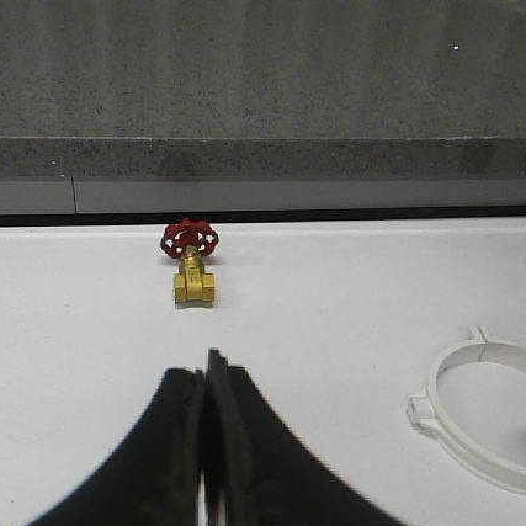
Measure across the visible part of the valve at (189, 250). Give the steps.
Actual size: about 7.3 cm
Endpoints: (189, 219), (189, 301)
Apparent size = 301 - 219 = 82 px
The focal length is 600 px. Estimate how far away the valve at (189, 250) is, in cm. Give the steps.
Depth = focal length * actual size / apparent size = 600 * 7.3 / 82 = 53.4 cm
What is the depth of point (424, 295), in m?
0.532
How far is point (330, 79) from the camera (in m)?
0.654
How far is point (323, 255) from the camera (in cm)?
57.3
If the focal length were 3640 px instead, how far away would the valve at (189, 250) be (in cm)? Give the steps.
Depth = focal length * actual size / apparent size = 3640 * 7.3 / 82 = 324.0 cm
